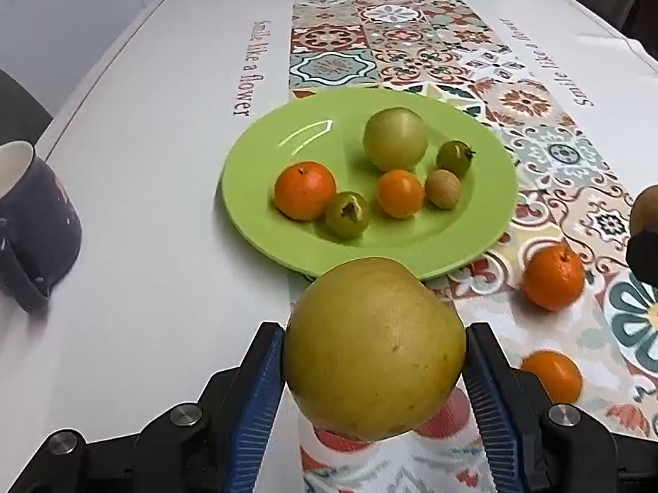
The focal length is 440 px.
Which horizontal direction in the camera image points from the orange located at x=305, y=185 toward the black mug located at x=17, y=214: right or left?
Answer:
left
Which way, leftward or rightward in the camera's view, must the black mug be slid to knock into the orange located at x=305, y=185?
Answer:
rightward
